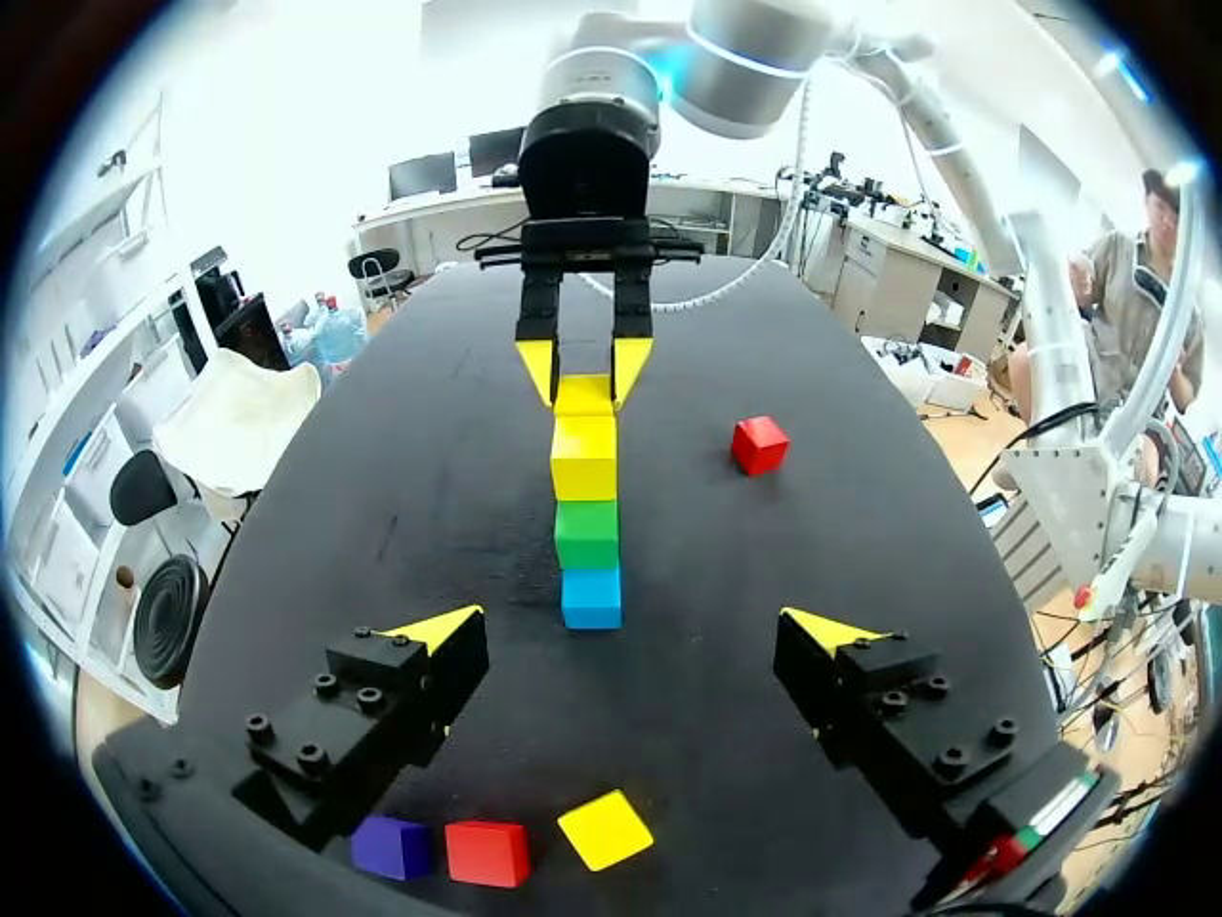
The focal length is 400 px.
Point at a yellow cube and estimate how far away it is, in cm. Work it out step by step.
Position in the image: (583, 444)
Endpoints: (583, 417), (583, 499)
Size in pixels = 499 − 417 = 82 px
Actual size ≈ 4.1 cm
Depth = focal length × actual size ÷ size in pixels = 400 × 4.1 ÷ 82 = 20.0 cm
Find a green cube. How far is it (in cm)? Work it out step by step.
Position in the image: (587, 526)
Endpoints: (587, 503), (587, 568)
Size in pixels = 568 − 503 = 65 px
Actual size ≈ 3.4 cm
Depth = focal length × actual size ÷ size in pixels = 400 × 3.4 ÷ 65 = 20.9 cm
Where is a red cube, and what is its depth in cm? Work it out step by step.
Position in the image: (760, 444)
Endpoints: (753, 420), (766, 470)
Size in pixels = √((766 − 753)² + (470 − 420)²) = 52 px
Actual size ≈ 3.9 cm
Depth = focal length × actual size ÷ size in pixels = 400 × 3.9 ÷ 52 = 30.0 cm
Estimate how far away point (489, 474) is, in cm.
29.5
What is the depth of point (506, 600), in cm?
22.5
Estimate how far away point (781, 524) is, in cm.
26.7
